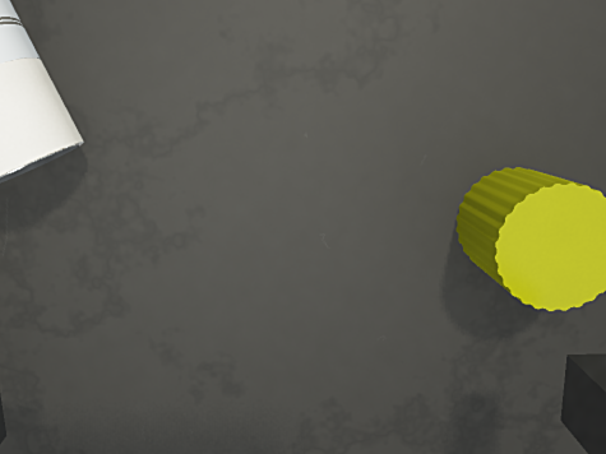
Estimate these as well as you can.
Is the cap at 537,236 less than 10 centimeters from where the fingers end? Yes.
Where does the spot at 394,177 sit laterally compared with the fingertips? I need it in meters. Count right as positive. 0.029
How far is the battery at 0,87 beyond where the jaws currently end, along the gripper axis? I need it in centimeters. 2.1
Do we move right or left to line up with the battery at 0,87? left
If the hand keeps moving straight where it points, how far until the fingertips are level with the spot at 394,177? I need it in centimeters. 4.4
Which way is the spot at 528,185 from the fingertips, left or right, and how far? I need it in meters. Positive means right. 0.053
